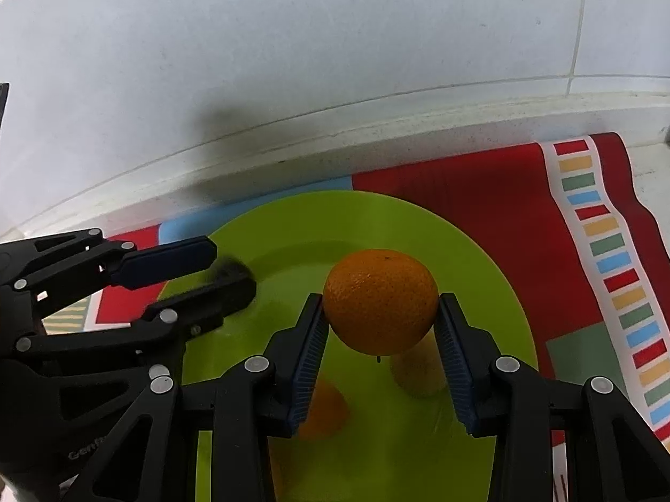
- In a coordinate system for this image where y increases upward, would the yellowish fruit @ x=419, y=373 get a higher y value than the orange @ x=380, y=295?
- No
- After applying np.flipud to the image, which would appear higher, the orange @ x=380, y=295 or the yellowish fruit @ x=419, y=373?
- The yellowish fruit
